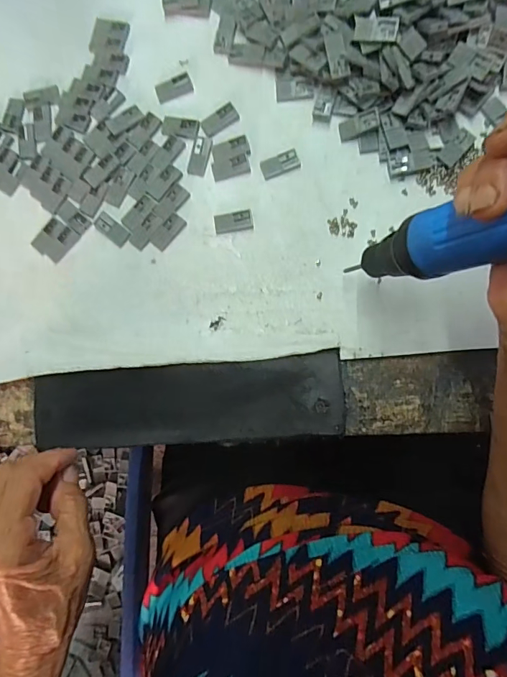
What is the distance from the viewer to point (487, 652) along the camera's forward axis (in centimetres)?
21.0

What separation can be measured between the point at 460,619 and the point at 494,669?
25mm

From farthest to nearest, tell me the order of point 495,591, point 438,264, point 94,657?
point 94,657
point 495,591
point 438,264

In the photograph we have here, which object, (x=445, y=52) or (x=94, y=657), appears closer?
(x=445, y=52)

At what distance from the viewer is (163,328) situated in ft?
0.993

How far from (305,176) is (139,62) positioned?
162mm

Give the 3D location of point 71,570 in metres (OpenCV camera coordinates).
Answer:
(-0.102, 0.129, 0.238)

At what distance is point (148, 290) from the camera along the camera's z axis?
0.311m

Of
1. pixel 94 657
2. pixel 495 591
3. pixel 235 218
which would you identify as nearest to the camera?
pixel 495 591

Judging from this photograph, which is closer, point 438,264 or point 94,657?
point 438,264

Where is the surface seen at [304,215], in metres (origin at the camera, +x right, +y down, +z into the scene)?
(0.036, -0.089, 0.306)

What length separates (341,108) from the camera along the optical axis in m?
0.312

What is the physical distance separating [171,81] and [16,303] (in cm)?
20.6

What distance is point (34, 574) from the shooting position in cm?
22.4

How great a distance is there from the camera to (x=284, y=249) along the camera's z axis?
306 millimetres

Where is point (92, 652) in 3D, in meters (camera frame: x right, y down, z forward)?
(-0.170, 0.332, 0.451)

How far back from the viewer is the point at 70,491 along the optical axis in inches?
10.29

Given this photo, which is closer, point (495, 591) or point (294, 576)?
point (495, 591)

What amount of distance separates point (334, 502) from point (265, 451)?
4.00 inches

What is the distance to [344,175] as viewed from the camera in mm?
307

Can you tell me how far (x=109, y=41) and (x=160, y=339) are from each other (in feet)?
0.799

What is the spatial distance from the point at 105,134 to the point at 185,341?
0.564 feet

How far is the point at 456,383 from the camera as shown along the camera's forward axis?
28.5 centimetres
